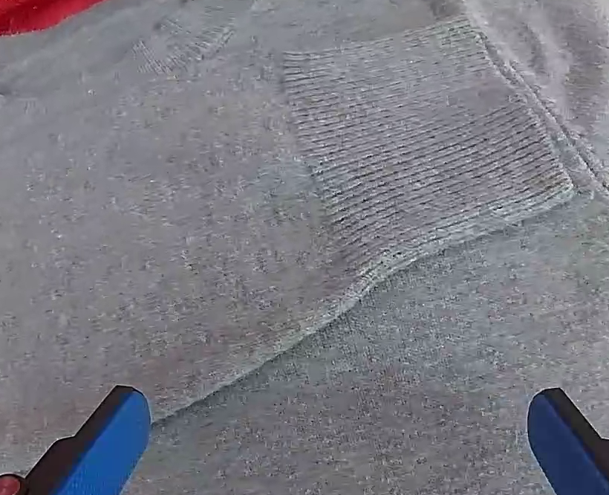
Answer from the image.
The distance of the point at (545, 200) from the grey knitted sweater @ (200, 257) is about 127mm.
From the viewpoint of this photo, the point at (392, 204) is 157mm away.
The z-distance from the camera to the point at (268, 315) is 153mm.
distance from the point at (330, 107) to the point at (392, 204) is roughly 47mm
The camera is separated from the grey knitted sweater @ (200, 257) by 162mm.
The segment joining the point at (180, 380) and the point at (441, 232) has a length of 104mm.
